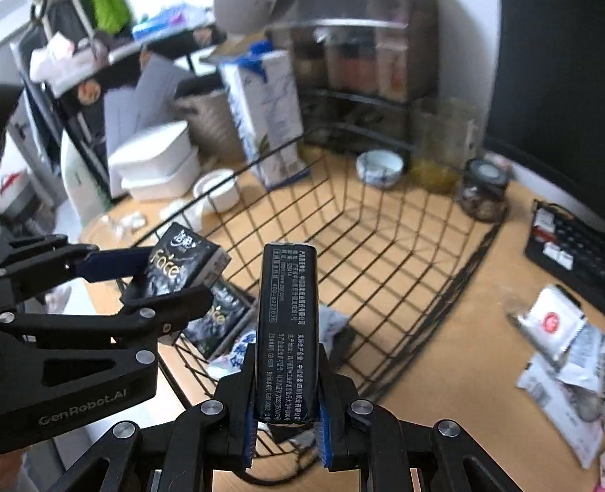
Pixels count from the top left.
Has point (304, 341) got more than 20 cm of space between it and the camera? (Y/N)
N
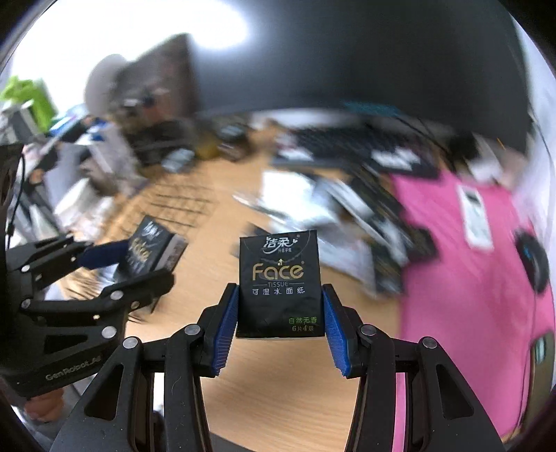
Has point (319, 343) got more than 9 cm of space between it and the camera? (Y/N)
Y
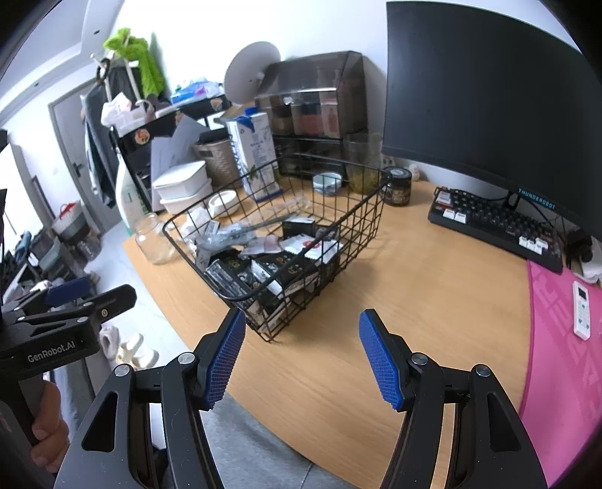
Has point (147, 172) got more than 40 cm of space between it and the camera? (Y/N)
Y
